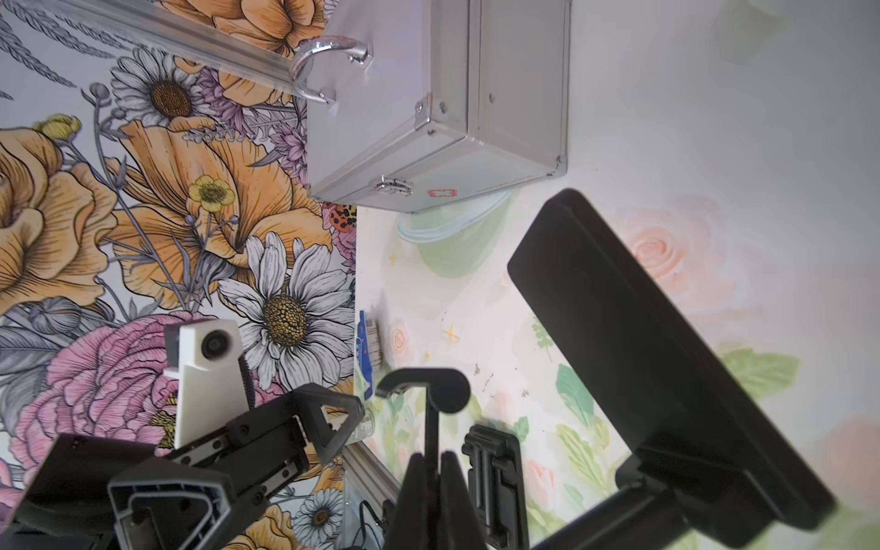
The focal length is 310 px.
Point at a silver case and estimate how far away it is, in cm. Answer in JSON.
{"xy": [472, 60], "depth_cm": 20.6}
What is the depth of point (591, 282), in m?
0.120
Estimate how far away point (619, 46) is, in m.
0.251
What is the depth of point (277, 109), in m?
0.588
